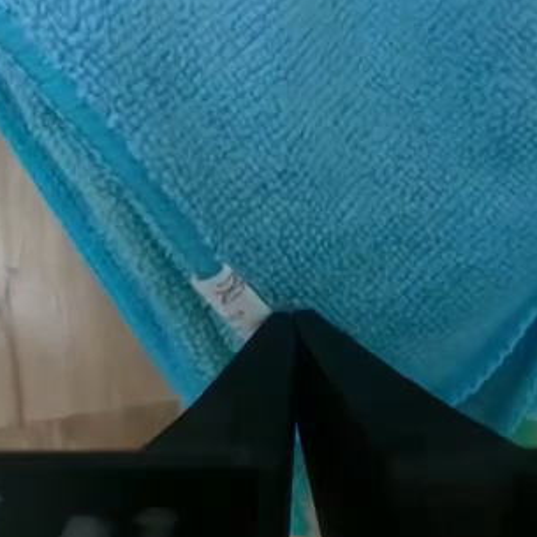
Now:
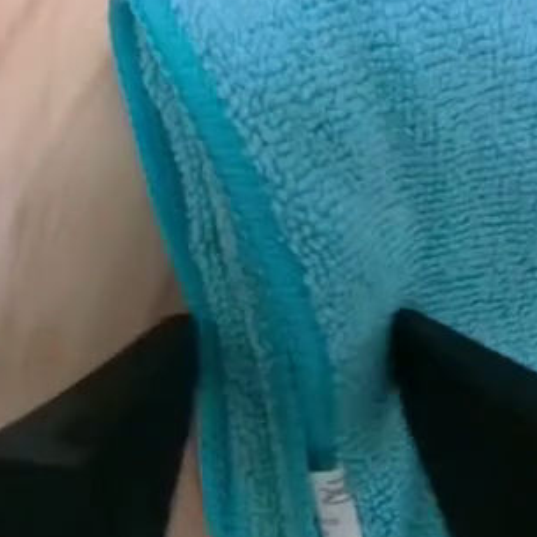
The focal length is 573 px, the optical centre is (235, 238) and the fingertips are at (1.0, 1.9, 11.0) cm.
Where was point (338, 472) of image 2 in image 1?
[225, 272]
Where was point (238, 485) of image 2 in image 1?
[159, 312]
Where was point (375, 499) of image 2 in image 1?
[271, 280]
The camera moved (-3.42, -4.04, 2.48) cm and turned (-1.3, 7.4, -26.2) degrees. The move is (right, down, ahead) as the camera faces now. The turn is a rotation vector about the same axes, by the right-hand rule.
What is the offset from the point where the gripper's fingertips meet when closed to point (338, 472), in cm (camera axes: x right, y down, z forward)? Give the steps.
Same point in image 1: (225, 272)
Lens distortion: small
Corrected for the turn = (225, 272) rotated by (1.3, -7.4, 26.2) degrees = (142, 235)
Shift in y = 235 - 472 = -237 px
Pixels from centre = 235 - 238 = -3 px
Depth = (focal length * move down - pixels from centre * move ahead) / shift = (573 * (-4.04) - (-3) * 2.48) / (-237) = (-2314.92 - (-7.44)) / (-237) = -2307.48 / (-237) = 9.7 cm
Right of the camera = (x - centre x) * depth / focal length = (338 - 235) * 9.7 / 573 = 1.7 cm
Down from the camera = (y - centre y) * depth / focal length = (472 - 238) * 9.7 / 573 = 4.0 cm
From the fingertips = (right, down, depth) - fingertips = (1.7, 4.0, 9.7) - (1.0, 1.9, 11.0) = (0.7, 2.1, -1.3) cm
Would closing now pinch that exact spot? maybe
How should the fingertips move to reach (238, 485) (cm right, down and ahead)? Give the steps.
Same point in image 1: (159, 312)
Lens distortion: small
Corrected for the turn = (159, 312) rotated by (1.3, -7.4, 26.2) degrees = (62, 242)
Shift in y = 242 - 485 = -243 px
Pixels from centre = 242 - 238 = 4 px
Depth = (focal length * move down - pixels from centre * move ahead) / shift = (573 * (-4.04) - 4 * 2.48) / (-243) = (-2314.92 - 9.92) / (-243) = -2324.84 / (-243) = 9.6 cm
Right of the camera = (x - centre x) * depth / focal length = (238 - 235) * 9.6 / 573 = 0.1 cm
Down from the camera = (y - centre y) * depth / focal length = (485 - 238) * 9.6 / 573 = 4.1 cm
From the fingertips = (right, down, depth) - fingertips = (0.1, 4.1, 9.6) - (1.0, 1.9, 11.0) = (-0.9, 2.2, -1.4) cm
Would closing now pinch that exact spot? maybe
